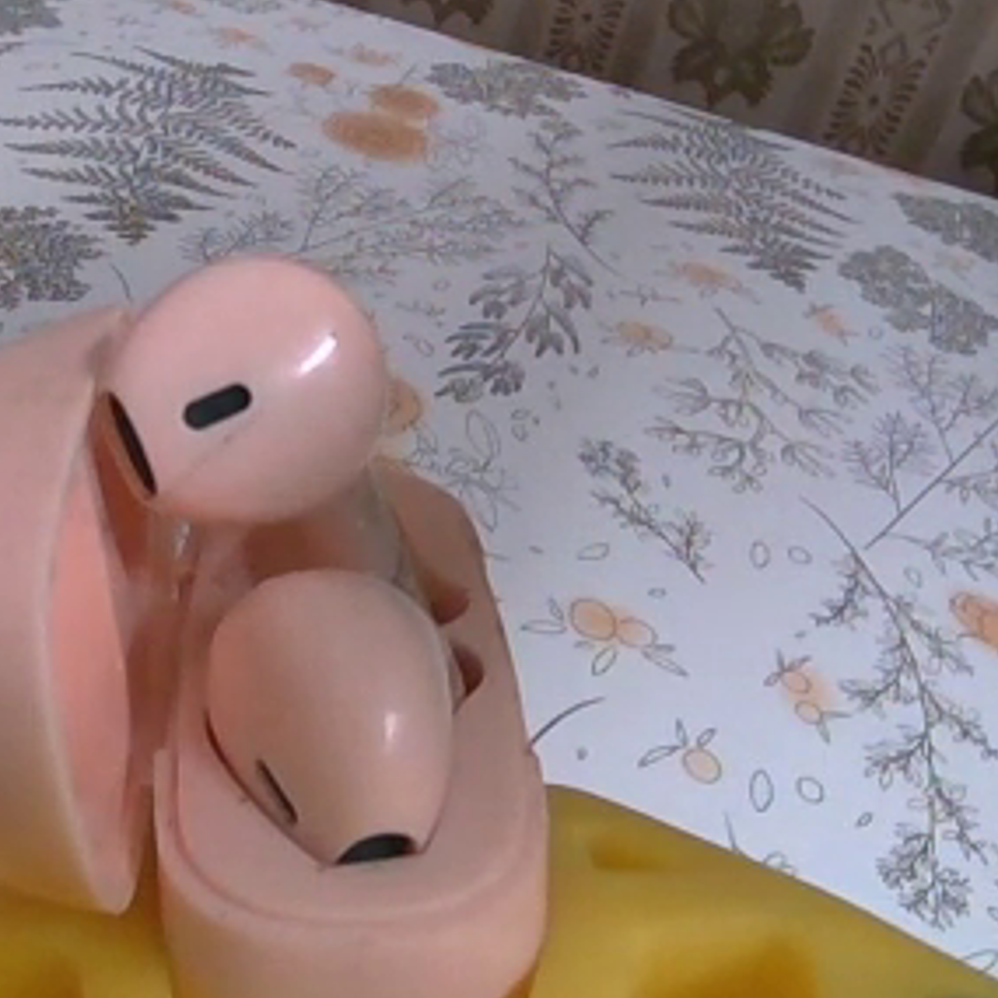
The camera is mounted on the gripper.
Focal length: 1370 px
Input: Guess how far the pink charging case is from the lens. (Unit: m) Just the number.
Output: 0.059
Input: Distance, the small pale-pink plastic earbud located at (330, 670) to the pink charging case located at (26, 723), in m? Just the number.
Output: 0.015
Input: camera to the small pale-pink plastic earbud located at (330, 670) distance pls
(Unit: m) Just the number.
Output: 0.067
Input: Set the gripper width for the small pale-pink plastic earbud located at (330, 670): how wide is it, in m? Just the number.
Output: 0.012
